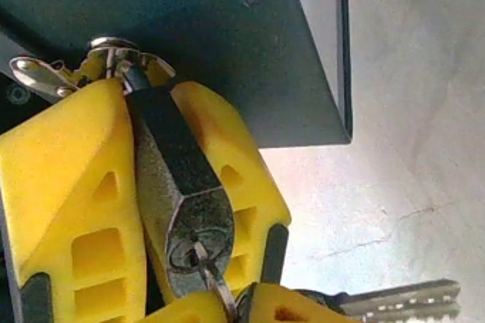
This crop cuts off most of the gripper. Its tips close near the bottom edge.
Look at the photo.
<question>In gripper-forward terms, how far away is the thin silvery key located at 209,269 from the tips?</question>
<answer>about 1.1 centimeters</answer>
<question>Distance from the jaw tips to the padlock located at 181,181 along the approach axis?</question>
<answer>about 0.9 centimeters</answer>
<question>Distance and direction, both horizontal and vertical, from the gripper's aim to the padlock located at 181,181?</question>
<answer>left 0.9 centimeters; up 2.2 centimeters</answer>
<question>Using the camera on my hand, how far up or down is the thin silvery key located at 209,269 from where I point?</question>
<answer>up 0.2 centimeters</answer>
